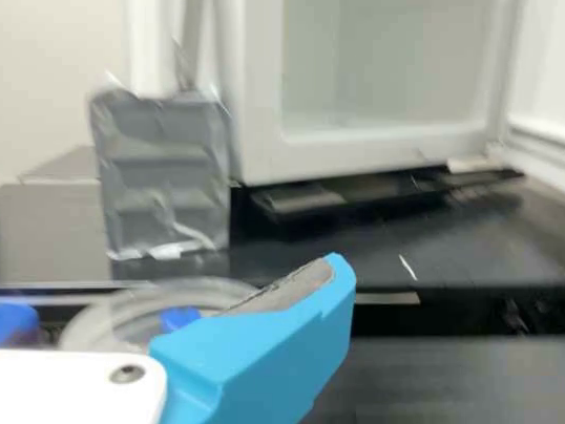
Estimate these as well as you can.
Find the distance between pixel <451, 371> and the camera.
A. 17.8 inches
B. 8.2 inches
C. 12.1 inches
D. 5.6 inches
B.
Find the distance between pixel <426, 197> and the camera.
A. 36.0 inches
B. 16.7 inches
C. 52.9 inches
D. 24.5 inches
B.
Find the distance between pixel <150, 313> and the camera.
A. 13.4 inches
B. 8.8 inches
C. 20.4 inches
B.
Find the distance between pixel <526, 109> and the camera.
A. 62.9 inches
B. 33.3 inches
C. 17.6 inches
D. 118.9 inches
C.
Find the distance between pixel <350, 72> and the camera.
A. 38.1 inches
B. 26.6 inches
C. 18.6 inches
B.
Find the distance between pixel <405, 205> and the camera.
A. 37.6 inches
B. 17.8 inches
B.
